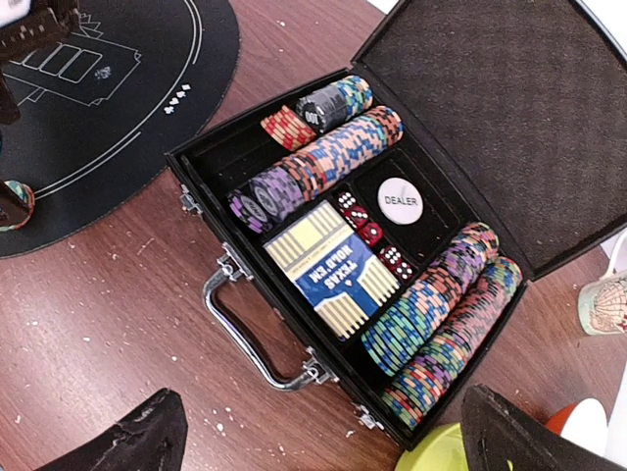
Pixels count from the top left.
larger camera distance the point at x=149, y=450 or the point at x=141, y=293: the point at x=141, y=293
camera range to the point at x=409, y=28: 269 mm
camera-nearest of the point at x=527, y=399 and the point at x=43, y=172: the point at x=43, y=172
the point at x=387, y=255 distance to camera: 269 mm
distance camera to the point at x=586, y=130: 214 mm
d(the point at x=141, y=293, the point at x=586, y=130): 391 mm
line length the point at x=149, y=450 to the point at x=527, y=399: 375 mm
